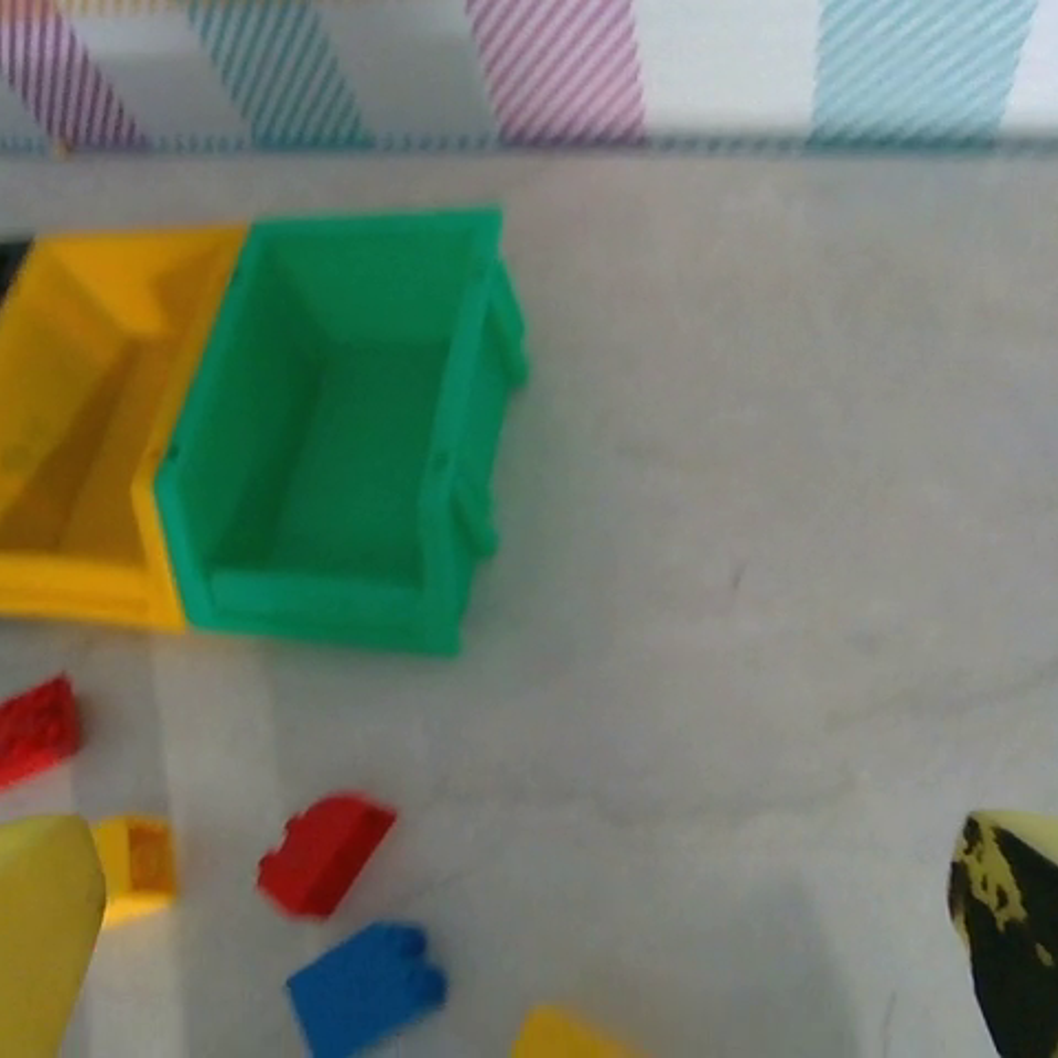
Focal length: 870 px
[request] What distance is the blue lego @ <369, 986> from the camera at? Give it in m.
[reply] 0.285
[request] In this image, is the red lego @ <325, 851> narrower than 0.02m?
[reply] nope
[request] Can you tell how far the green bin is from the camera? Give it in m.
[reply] 0.425
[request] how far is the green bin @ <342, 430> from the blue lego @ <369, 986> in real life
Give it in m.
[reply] 0.247
